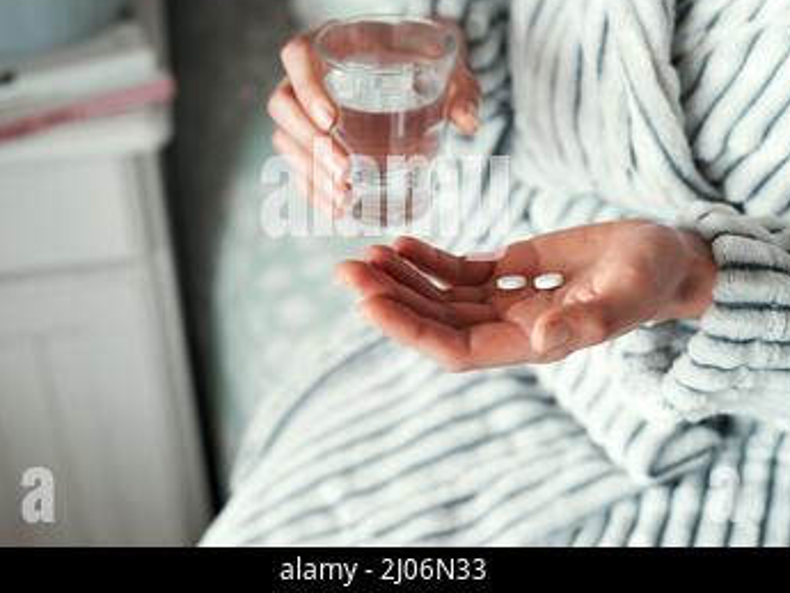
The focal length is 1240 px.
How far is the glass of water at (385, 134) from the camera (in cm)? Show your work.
Edge pixels: (365, 15), (411, 222)
Physical size ~ 11.7 cm
Apparent size = sqrt((411 - 365)**2 + (222 - 15)**2) = 212 px
Depth = focal length * physical size / apparent size = 1240 * 11.7 / 212 = 68.4 cm
